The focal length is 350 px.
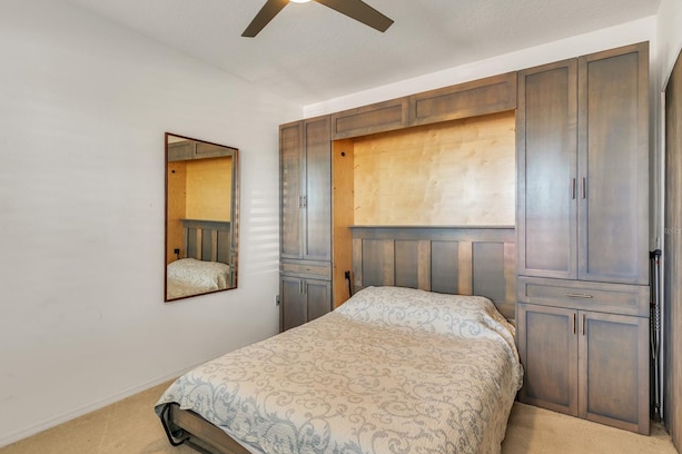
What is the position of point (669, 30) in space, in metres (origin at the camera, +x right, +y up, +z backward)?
(1.89, 1.13, -2.01)

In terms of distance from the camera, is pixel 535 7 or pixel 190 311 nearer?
pixel 535 7

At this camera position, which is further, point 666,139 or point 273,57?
point 273,57

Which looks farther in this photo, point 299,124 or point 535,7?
point 299,124

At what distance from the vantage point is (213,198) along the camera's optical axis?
3084 millimetres

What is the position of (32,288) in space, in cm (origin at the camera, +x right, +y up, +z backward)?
(-181, -36, -206)

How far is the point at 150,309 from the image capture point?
8.69ft

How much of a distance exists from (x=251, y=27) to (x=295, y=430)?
6.35ft

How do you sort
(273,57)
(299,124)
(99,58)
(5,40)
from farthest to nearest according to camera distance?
(299,124), (273,57), (99,58), (5,40)

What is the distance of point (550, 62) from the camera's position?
245 centimetres

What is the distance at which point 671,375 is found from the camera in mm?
1927

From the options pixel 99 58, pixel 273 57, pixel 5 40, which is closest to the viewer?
pixel 5 40

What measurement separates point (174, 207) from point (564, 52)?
318 centimetres

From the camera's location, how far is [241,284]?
11.0ft

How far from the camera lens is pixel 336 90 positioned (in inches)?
141

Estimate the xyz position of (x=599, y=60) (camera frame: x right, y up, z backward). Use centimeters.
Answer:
(157, 101, -213)

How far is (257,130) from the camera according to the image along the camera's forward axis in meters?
3.49

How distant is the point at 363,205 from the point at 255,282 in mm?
1319

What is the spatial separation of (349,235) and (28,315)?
2.44 m

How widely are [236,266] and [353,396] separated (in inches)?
80.9

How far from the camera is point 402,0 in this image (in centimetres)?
217

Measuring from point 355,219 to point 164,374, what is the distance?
2.13 meters

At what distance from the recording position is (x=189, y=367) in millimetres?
2922
